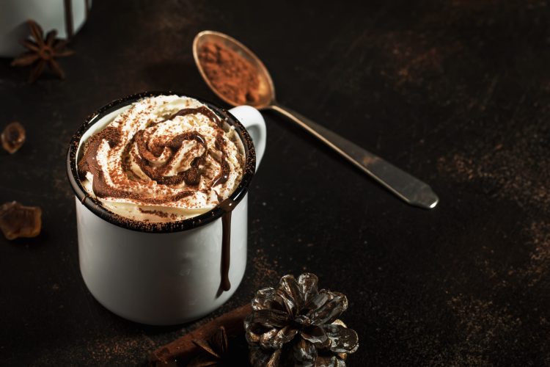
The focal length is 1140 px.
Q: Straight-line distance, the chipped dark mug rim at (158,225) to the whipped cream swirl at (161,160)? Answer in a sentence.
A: Measured point to point, the chipped dark mug rim at (158,225) and the whipped cream swirl at (161,160) are 3.4 cm apart.
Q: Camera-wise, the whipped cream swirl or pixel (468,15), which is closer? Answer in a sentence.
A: Comparing the whipped cream swirl with pixel (468,15), the nearer to the camera is the whipped cream swirl.
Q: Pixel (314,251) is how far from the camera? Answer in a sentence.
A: Looking through the camera, pixel (314,251) is about 54.6 cm away.
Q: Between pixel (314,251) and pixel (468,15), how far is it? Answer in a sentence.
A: Between pixel (468,15) and pixel (314,251), the distance is 21.0 cm.
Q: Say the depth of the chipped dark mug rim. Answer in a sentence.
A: From the viewpoint of this photo, the chipped dark mug rim is 45.0 cm away.
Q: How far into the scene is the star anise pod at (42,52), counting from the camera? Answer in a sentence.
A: Relative to the camera, the star anise pod at (42,52) sits at a depth of 59.5 cm.
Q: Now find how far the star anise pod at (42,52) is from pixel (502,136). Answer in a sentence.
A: The Euclidean distance from pixel (502,136) to the star anise pod at (42,52) measures 24.7 cm.
